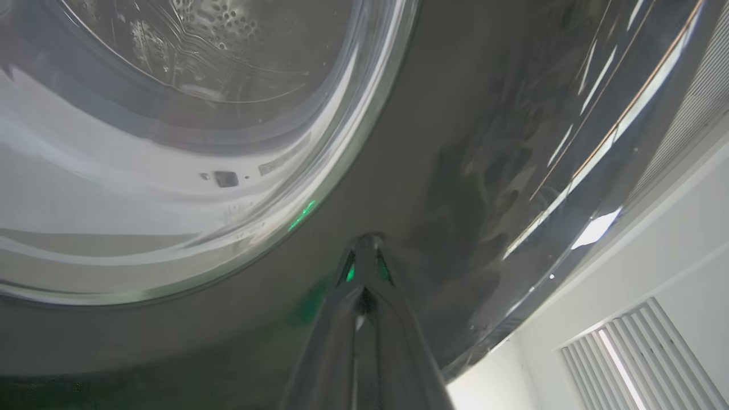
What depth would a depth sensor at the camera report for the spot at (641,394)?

169 cm.

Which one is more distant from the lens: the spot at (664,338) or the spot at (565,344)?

The spot at (565,344).

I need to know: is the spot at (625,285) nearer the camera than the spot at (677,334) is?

No.

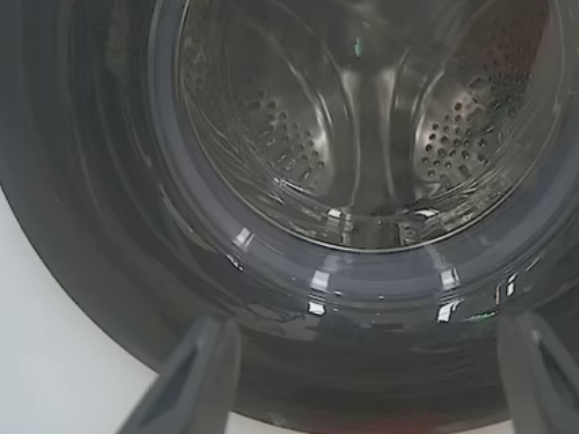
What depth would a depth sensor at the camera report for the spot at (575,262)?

45 cm.

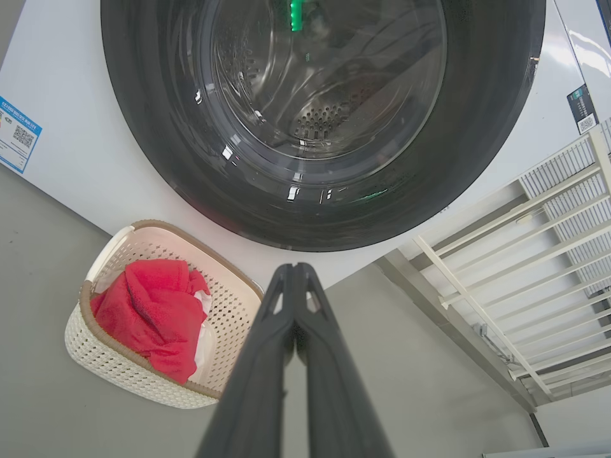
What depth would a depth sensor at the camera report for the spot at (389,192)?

47 cm.

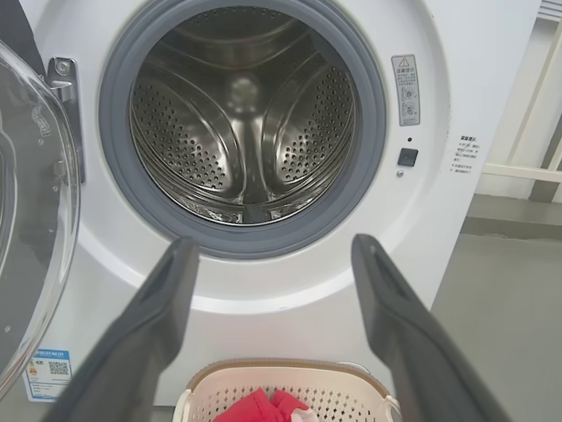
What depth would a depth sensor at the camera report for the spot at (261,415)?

54 cm.

